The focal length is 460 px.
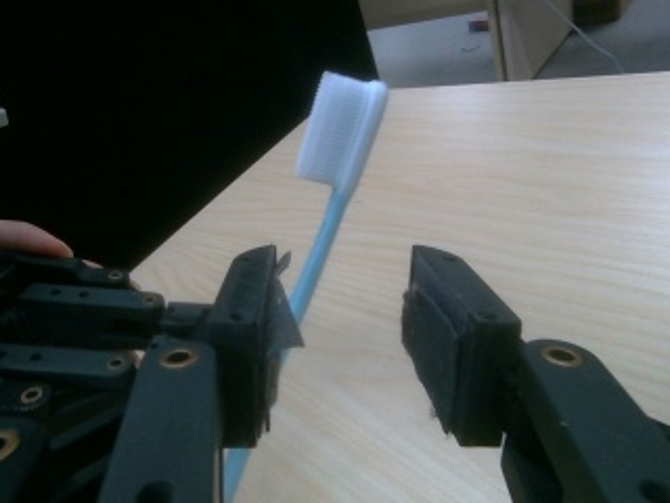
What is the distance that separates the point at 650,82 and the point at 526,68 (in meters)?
1.55

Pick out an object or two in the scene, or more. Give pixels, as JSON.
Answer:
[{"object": "handle", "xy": [321, 252]}]

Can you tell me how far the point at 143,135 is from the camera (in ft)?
3.40

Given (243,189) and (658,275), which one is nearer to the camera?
(658,275)

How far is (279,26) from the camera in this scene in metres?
1.43

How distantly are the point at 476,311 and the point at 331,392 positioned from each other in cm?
20.3

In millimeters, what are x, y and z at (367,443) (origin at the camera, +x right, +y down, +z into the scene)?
(16, 97, 232)

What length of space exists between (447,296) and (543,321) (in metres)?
0.19

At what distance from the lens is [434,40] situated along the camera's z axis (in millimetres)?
2481

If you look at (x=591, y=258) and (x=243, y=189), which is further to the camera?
(x=243, y=189)

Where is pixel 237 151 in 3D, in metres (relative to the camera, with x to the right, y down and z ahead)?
(-0.287, -0.293, 1.321)

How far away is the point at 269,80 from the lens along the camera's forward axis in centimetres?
141.4

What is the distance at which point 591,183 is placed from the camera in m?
0.32

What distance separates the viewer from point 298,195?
442 mm

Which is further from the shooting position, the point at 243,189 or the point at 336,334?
the point at 243,189

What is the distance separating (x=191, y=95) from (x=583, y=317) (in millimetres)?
1126

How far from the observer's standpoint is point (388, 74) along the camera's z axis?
7.810ft

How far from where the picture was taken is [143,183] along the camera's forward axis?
3.451 feet
